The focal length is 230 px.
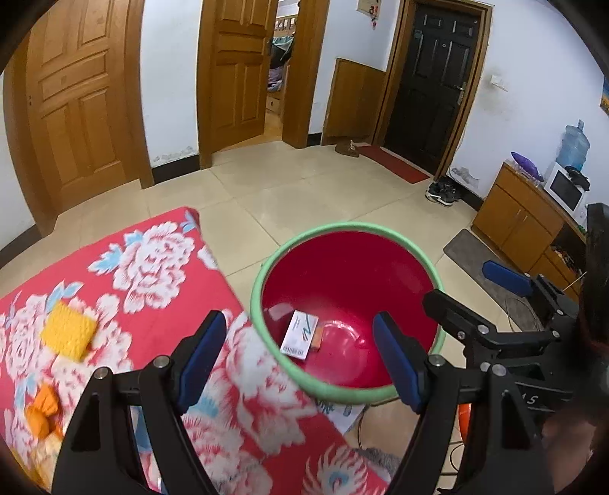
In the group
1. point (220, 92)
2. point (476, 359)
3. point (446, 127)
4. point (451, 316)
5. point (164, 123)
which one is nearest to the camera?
point (476, 359)

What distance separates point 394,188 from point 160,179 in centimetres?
171.0

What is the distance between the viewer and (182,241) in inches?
10.46

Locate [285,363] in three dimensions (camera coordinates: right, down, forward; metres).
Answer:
(-0.014, 0.102, 0.197)

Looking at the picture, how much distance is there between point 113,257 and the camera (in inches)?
9.03

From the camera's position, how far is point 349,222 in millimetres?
337

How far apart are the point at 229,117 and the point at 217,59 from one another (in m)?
0.556

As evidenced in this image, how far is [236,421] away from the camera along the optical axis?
0.140 m

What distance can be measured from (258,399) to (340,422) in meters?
0.301

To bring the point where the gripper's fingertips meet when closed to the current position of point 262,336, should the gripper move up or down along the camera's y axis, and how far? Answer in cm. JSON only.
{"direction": "down", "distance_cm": 4.7}

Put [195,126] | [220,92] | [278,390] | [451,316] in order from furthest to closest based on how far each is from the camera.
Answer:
[220,92] → [195,126] → [278,390] → [451,316]

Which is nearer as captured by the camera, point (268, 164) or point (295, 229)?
point (295, 229)

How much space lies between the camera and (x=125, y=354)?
6.12 inches

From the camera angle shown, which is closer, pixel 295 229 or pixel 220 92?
pixel 295 229

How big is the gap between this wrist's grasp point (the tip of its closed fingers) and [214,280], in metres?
0.136

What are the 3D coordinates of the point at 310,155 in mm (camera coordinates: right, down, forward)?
(73, -815, 1864)

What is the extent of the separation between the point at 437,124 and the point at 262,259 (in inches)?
84.43

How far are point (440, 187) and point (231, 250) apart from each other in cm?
167.6

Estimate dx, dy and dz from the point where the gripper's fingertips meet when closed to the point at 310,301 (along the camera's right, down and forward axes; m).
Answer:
(0.017, 0.060, 0.314)

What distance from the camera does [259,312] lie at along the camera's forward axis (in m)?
0.238

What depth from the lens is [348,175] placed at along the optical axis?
1683 millimetres

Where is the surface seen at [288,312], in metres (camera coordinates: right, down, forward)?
(-0.025, 0.116, 0.436)

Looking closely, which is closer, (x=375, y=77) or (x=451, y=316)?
(x=451, y=316)

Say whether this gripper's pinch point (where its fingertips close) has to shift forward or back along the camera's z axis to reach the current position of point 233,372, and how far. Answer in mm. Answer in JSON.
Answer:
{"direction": "forward", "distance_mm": 39}

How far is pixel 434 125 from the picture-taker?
71.03 inches

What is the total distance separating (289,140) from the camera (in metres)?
1.996

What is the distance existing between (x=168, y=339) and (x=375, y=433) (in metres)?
0.702
